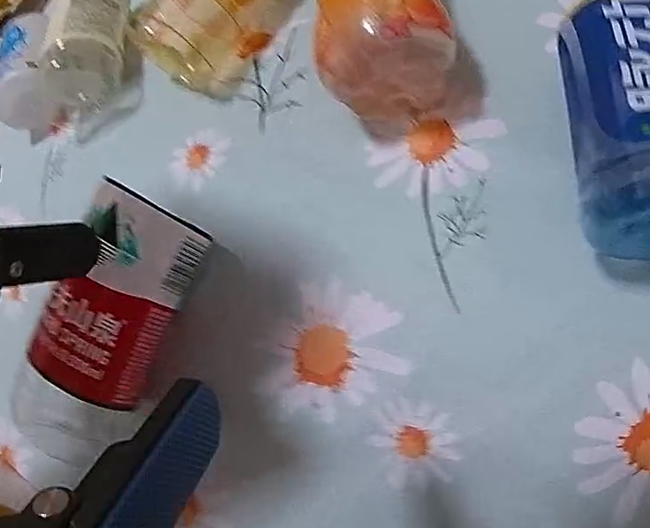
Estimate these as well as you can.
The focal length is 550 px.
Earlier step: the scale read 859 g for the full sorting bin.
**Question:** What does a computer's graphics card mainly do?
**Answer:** It mainly produces the images that are shown on the screen.

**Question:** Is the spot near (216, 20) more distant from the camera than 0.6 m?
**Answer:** no

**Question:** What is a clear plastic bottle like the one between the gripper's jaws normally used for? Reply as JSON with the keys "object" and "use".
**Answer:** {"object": "plastic bottle", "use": "holding drinks such as water"}

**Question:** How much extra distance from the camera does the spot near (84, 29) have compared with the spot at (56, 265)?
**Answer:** My estimate is 0.137 m.

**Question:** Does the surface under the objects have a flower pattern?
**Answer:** Yes, it does.

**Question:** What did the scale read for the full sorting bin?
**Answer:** The scale read 859 g for the full sorting bin.

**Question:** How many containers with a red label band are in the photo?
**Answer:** There is one container with a red label band.

